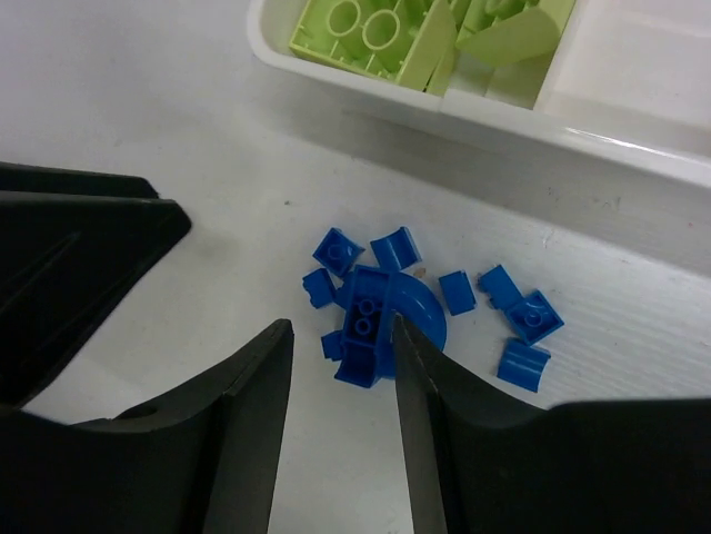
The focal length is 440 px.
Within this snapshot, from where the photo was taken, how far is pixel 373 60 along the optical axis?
144mm

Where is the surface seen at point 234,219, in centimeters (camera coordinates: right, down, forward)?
(-6.0, -2.5, 21.4)

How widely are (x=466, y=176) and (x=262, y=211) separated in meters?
0.095

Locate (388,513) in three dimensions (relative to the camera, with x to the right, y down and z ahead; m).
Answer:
(0.013, 0.107, 0.192)

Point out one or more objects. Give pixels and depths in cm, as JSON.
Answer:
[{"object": "white three-part tray", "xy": [366, 78], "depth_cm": 12.9}]

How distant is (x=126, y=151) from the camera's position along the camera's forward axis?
23.5cm

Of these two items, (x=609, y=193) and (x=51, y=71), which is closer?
(x=609, y=193)

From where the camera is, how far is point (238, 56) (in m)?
0.211

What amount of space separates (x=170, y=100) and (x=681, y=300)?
244 millimetres

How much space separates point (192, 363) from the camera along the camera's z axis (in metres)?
0.224

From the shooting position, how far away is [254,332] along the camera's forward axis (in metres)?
0.212

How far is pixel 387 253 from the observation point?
18.3 cm

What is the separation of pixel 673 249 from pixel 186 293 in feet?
0.701

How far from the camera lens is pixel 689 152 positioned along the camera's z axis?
150 mm

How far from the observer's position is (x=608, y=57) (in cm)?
15.7

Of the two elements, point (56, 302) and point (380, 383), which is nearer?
point (56, 302)

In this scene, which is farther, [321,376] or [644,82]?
[321,376]

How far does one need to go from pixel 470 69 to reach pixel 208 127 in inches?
5.02
